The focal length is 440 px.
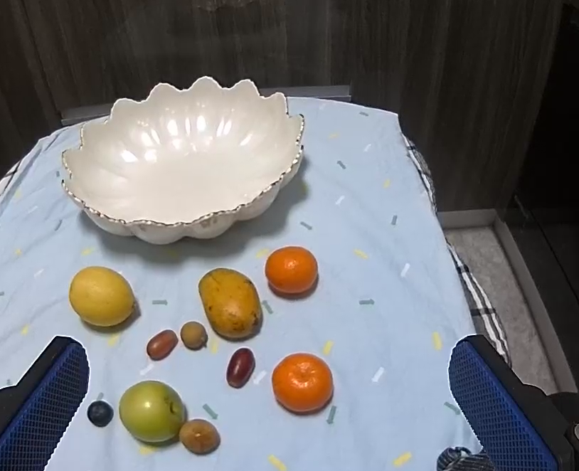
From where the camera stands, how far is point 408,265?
41.2 centimetres

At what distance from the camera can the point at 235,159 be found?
1.795ft

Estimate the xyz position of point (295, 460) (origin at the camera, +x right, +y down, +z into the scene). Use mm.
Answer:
(6, 165, 293)

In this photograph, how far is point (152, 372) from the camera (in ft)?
1.143

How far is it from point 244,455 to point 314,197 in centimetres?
29.4

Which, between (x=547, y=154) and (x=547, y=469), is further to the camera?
(x=547, y=154)

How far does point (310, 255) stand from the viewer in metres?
0.395

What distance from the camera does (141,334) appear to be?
0.376m

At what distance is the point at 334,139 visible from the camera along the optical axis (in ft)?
1.883

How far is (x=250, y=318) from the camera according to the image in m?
0.360

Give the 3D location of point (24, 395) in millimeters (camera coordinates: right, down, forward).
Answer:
(-55, 35, 76)

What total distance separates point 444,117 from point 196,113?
52.4cm

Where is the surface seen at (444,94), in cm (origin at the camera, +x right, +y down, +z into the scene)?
(31.0, -27.3, 79.9)

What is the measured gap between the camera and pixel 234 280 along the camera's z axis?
0.381 m

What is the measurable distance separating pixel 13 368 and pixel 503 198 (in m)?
1.016

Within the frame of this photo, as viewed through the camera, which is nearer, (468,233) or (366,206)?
(366,206)

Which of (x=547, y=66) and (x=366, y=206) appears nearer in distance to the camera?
(x=366, y=206)

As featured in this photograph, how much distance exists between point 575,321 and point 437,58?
22.53 inches

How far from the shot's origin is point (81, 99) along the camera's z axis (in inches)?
30.10

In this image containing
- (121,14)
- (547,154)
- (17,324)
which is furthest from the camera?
(547,154)

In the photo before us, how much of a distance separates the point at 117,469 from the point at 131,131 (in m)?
0.424

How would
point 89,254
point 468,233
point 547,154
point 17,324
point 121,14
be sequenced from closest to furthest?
1. point 17,324
2. point 89,254
3. point 121,14
4. point 547,154
5. point 468,233

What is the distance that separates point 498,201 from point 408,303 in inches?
29.18
